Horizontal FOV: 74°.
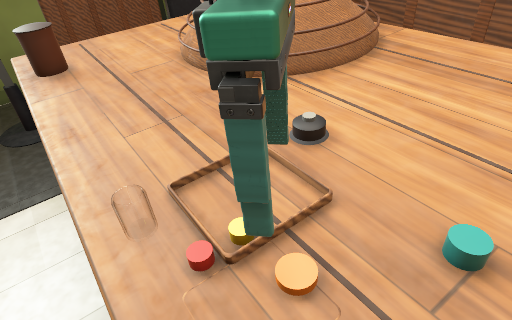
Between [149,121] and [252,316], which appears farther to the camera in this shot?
[149,121]

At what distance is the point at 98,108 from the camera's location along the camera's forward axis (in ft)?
2.587

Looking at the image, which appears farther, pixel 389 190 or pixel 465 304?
pixel 389 190

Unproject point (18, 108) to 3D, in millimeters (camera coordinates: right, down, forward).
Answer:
(-1595, -346, 2280)

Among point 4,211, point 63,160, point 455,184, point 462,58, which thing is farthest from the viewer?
point 4,211

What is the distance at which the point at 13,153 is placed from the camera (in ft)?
7.206

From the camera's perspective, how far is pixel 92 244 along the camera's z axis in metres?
0.453

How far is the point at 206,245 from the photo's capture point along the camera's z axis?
1.351 ft

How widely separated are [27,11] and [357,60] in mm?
2917

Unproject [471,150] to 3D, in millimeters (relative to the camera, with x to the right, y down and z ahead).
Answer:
(345, -15, 544)

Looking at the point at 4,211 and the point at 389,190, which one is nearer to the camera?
the point at 389,190

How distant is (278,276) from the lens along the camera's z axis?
0.375 m

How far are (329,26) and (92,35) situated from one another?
1.582 meters

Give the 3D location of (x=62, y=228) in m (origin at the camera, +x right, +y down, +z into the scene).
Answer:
(-0.922, 0.326, 1.617)

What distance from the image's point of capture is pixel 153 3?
2026 mm

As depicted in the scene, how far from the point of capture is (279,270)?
0.381 metres

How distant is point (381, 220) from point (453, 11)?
4.536 ft

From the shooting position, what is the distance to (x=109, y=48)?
1163 mm

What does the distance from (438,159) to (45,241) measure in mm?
1662

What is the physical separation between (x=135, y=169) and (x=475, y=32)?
4.830 ft

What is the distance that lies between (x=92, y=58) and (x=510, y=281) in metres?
1.172

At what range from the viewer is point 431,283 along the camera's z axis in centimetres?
36.6

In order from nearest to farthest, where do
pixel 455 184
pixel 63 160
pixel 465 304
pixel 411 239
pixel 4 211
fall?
pixel 465 304 → pixel 411 239 → pixel 455 184 → pixel 63 160 → pixel 4 211
